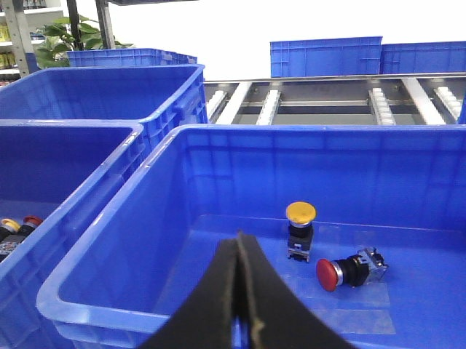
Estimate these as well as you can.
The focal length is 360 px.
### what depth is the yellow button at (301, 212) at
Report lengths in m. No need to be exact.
0.46 meters

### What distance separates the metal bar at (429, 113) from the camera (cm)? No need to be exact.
84 centimeters

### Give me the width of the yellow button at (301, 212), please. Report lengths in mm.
38 millimeters

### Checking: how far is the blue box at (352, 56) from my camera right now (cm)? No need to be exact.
142 centimeters

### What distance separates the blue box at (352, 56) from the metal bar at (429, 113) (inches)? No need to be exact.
26 inches

